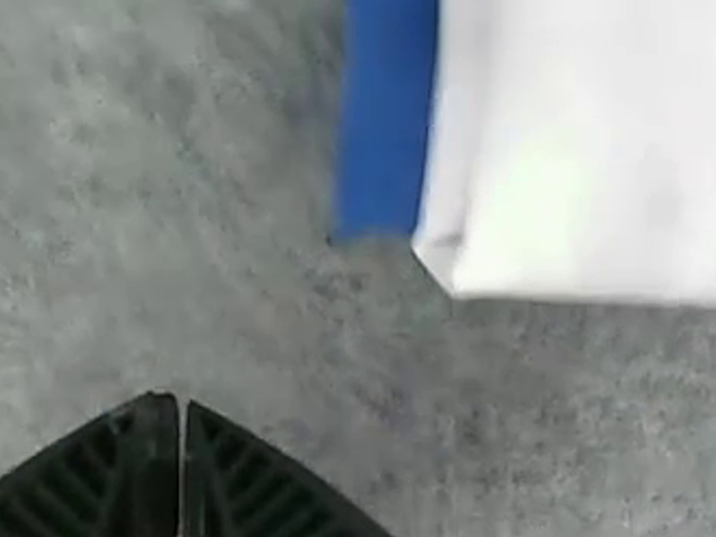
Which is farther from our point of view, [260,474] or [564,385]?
[564,385]

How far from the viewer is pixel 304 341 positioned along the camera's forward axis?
239 mm

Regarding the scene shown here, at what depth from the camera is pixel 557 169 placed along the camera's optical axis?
0.175m

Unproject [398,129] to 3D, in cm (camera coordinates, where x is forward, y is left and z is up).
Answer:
(19.0, -0.8, 2.7)

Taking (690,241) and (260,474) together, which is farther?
(690,241)

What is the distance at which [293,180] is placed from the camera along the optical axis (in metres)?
0.226

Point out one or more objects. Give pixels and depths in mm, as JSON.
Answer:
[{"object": "blue shirt", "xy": [389, 46], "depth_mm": 188}, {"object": "folded white shirt", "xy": [684, 25], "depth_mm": 174}]

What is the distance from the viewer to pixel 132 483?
4.56 inches

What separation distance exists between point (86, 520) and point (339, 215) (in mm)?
105

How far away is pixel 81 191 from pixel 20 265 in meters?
0.024

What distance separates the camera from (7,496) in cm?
10.4

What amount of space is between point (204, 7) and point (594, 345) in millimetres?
123

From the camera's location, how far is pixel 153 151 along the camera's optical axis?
220 millimetres

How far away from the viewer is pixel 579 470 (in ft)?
0.847

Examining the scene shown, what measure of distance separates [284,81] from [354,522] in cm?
13.2

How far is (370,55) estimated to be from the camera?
19.0 cm

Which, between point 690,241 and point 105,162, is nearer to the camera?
point 690,241

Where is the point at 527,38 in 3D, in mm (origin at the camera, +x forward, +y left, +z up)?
(169, -28, 39)
